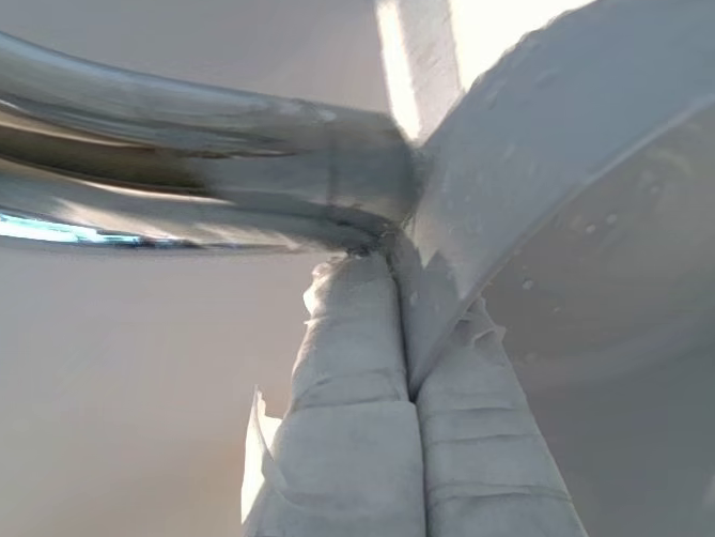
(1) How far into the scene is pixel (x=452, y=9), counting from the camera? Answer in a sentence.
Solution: The distance between the camera and pixel (x=452, y=9) comes out to 18.0 in.
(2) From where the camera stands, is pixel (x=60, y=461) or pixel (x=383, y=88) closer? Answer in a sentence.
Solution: When pixel (x=60, y=461) and pixel (x=383, y=88) are compared by distance to the camera, the closer is pixel (x=60, y=461).
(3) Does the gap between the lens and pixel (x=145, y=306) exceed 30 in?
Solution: no
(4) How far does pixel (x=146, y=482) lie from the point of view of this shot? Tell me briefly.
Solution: The depth of pixel (x=146, y=482) is 15.9 in.
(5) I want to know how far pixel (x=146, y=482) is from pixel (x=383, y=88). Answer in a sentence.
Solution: Taking depth into account, pixel (x=146, y=482) and pixel (x=383, y=88) are 11.5 in apart.
